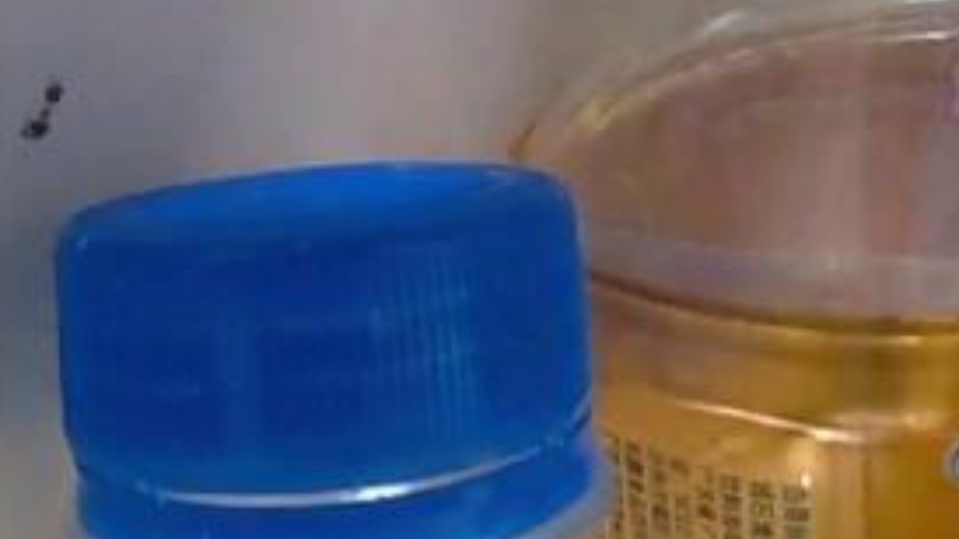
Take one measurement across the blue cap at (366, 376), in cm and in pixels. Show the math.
Actual span ≈ 2.9 cm
Opposite edges: (63, 402), (586, 358)
Apparent span = √((586 - 63)² + (402 - 358)²) = 525 px
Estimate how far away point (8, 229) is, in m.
0.083
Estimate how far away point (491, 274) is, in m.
0.071
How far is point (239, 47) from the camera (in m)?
0.089
